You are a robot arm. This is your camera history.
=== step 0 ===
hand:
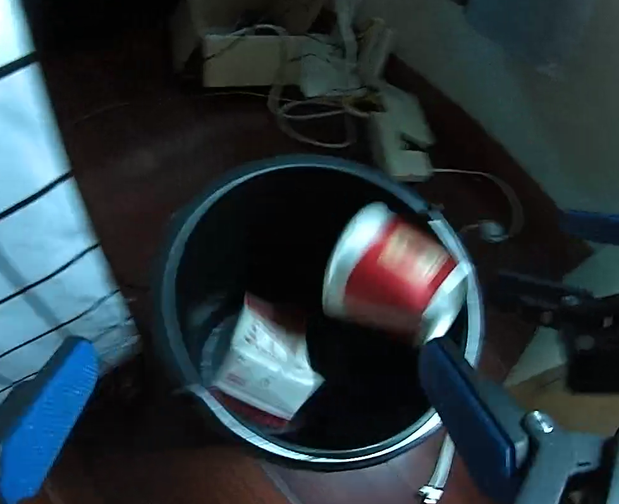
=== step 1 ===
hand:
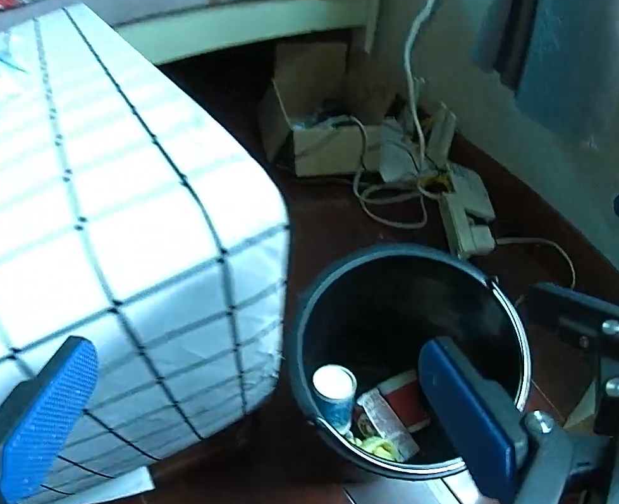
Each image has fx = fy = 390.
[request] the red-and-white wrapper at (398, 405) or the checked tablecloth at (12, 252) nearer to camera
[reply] Comparing the red-and-white wrapper at (398, 405) with the checked tablecloth at (12, 252), the nearer to the camera is the checked tablecloth.
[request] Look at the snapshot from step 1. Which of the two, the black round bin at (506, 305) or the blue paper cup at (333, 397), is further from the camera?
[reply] Between the black round bin at (506, 305) and the blue paper cup at (333, 397), the one lying at greater depth is the blue paper cup.
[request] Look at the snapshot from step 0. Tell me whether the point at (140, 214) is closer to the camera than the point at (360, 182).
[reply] No.
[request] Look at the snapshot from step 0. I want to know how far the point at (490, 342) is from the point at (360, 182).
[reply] Going straight from the point at (490, 342) to the point at (360, 182) covers 40 centimeters.
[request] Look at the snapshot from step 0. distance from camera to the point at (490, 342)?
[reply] The scene depth at the point at (490, 342) is 56 centimeters.
